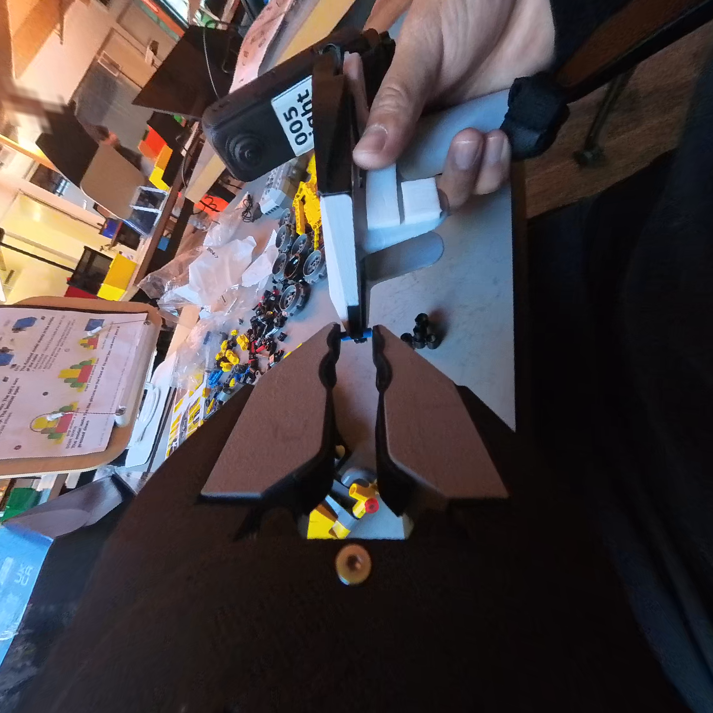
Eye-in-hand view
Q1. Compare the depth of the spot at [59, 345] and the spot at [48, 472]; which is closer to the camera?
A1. The spot at [48, 472].

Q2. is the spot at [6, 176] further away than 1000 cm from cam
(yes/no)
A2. No.

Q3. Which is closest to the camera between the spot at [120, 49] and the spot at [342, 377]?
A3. The spot at [342, 377].

